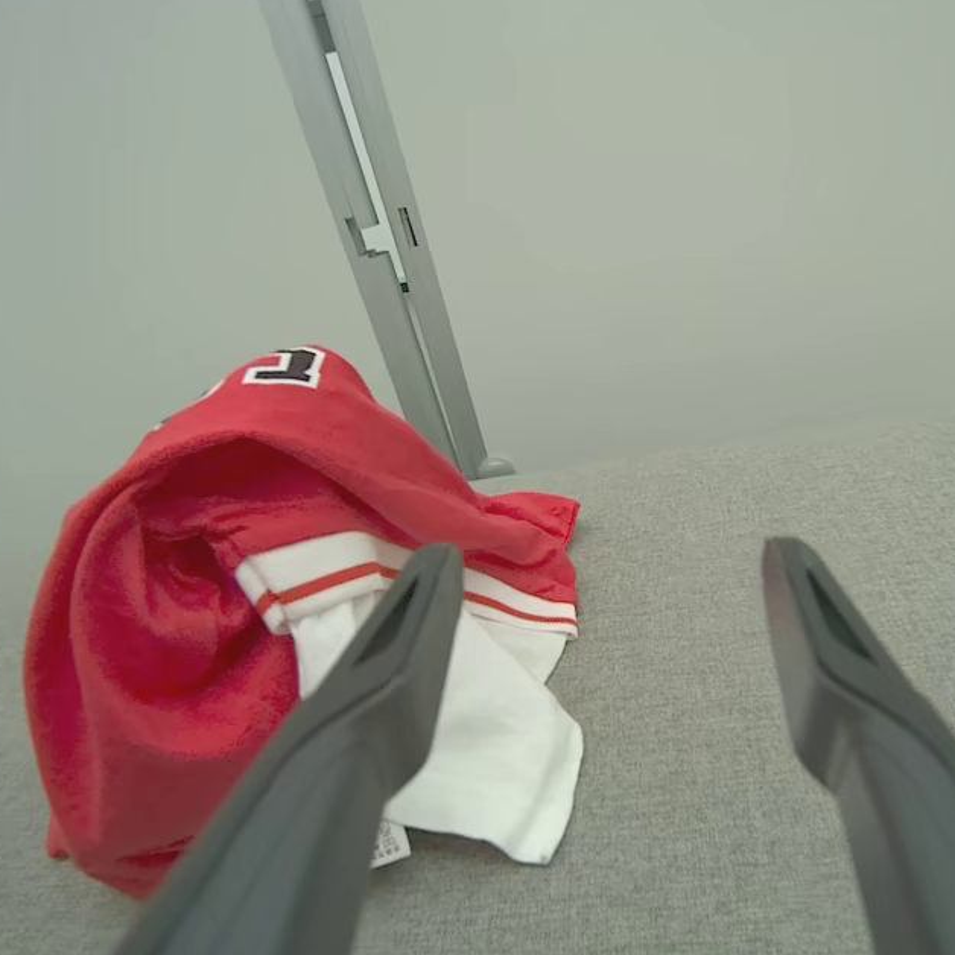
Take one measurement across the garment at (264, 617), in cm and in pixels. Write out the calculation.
Physical span ≈ 19.0 cm
Edges: (27, 638), (577, 591)
Span in pixels = √((577 − 27)² + (638 − 591)²) = 552 px
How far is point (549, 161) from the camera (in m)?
0.658
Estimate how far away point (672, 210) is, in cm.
67.4
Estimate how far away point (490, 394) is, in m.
0.766
